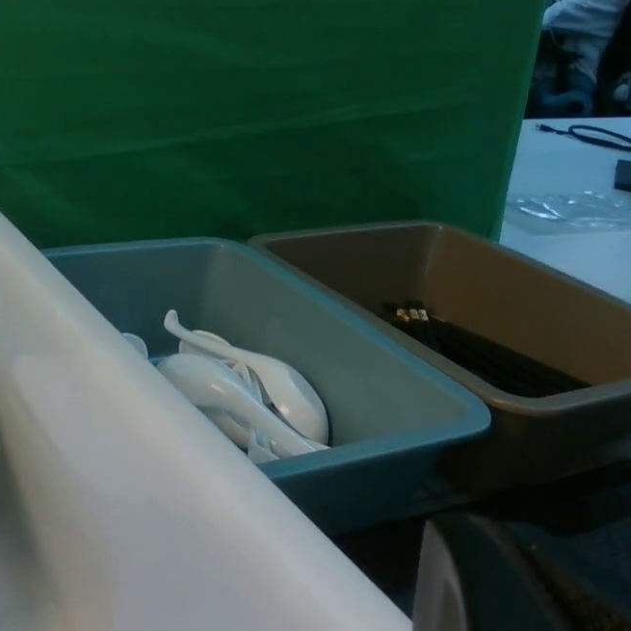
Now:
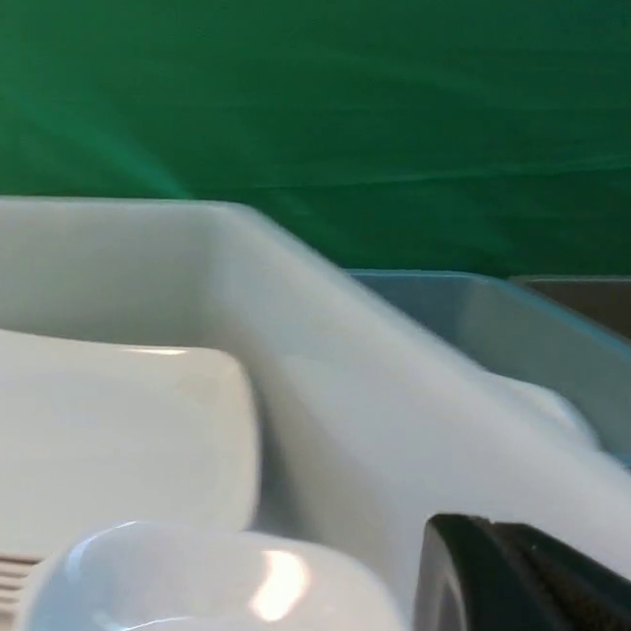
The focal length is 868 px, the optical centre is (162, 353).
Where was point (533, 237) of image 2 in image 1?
[269, 195]
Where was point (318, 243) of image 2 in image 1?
[53, 220]
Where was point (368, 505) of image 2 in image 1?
[95, 538]
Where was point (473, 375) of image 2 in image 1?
[176, 415]
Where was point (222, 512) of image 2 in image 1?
out of view
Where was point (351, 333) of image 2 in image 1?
[65, 359]
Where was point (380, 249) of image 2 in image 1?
[119, 220]
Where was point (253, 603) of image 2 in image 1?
out of view
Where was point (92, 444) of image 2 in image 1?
out of view
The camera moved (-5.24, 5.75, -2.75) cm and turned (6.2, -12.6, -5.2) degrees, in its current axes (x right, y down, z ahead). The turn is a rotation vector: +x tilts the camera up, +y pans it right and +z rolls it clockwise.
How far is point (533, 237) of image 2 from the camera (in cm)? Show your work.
Match in image 1: (269, 195)
Lens distortion: small
With the camera's turn undone = (269, 195) rotated by (-6.2, 12.6, 5.2) degrees = (479, 304)
Disparity in y = 304 − 237 = 67 px
Pixels from centre = 304 − 353 = -49 px
Depth = (focal length × move down − pixels from centre × move ahead) ÷ disparity = (868 × 5.75 − (-49) × (-2.75)) ÷ 67 = (4991 − 134.75) ÷ 67 = 4856.25 ÷ 67 = 72.5 cm
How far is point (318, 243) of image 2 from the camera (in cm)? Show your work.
Match in image 1: (53, 220)
Lens distortion: small
With the camera's turn undone = (53, 220) rotated by (-6.2, 12.6, 5.2) degrees = (253, 315)
Disparity in y = 315 − 243 = 72 px
Pixels from centre = 315 − 353 = -38 px
Depth = (focal length × move down − pixels from centre × move ahead) ÷ disparity = (868 × 5.75 − (-38) × (-2.75)) ÷ 72 = (4991 − 104.5) ÷ 72 = 4886.5 ÷ 72 = 67.9 cm
